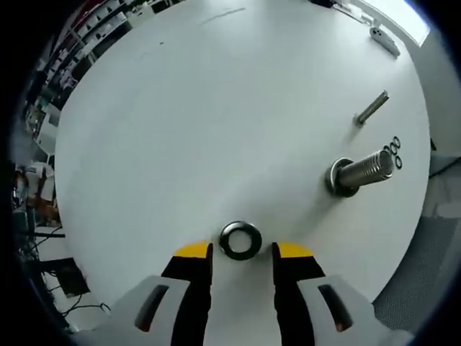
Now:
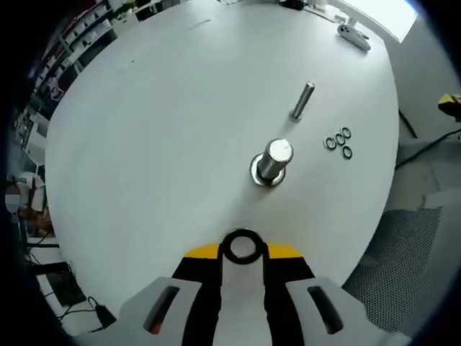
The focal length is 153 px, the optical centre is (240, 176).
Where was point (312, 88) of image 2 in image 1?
[386, 97]
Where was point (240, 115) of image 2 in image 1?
[308, 113]
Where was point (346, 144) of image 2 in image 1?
[397, 154]
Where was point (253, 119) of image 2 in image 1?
[321, 118]
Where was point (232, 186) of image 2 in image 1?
[306, 195]
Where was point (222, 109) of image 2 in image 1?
[286, 102]
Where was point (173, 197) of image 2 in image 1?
[231, 207]
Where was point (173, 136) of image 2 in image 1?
[228, 129]
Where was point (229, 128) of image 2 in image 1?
[298, 126]
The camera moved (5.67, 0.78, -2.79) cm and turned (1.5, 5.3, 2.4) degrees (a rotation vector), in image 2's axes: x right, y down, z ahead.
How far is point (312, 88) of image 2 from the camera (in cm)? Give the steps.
In image 1: (386, 97)
Lens distortion: too large to triangulate
Depth by eye ≈ 12.0 cm
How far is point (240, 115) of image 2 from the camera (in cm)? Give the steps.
In image 1: (308, 113)
Lens distortion: too large to triangulate
Depth by eye ≈ 17.9 cm
